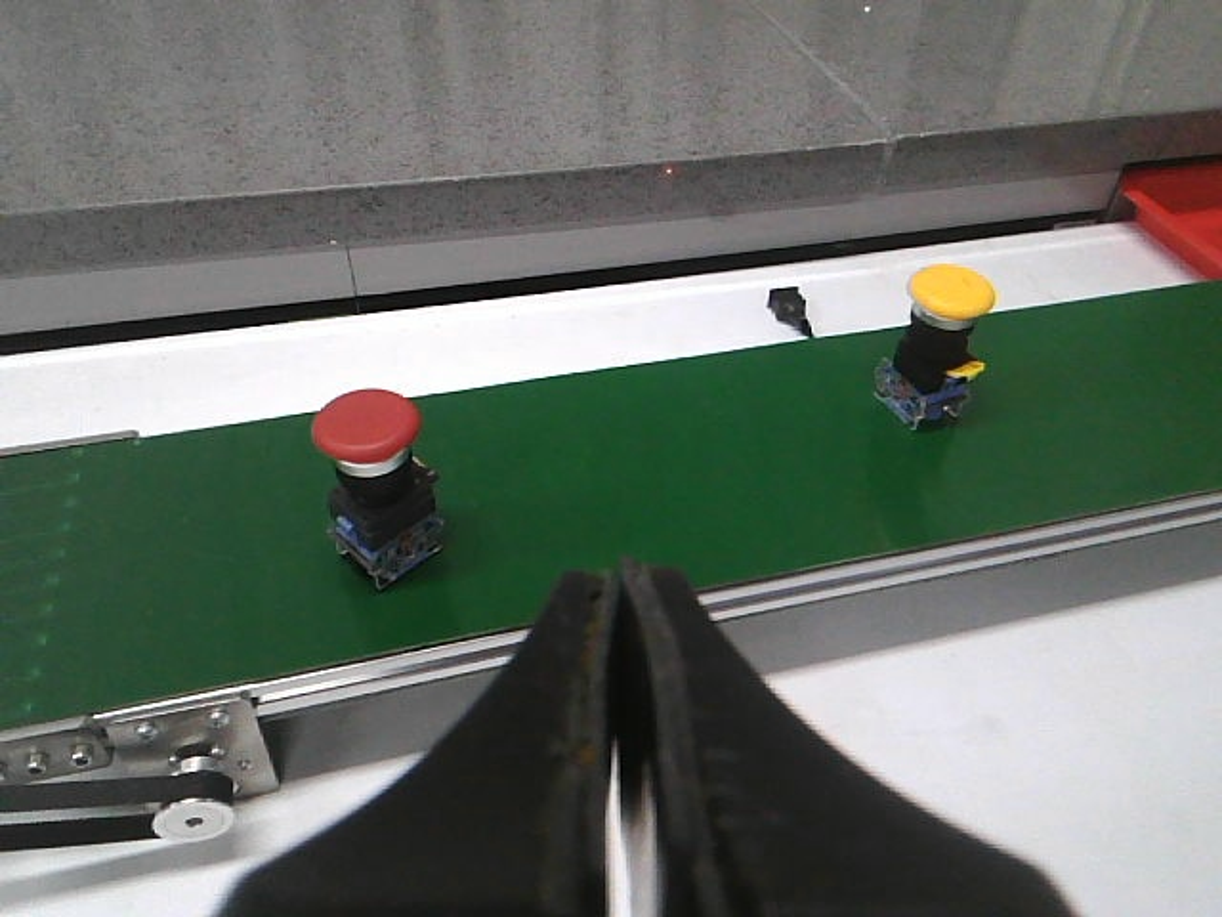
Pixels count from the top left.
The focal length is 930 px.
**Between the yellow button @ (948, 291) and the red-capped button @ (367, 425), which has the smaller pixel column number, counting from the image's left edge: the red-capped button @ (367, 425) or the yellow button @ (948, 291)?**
the red-capped button

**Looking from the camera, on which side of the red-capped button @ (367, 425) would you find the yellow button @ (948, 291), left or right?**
right

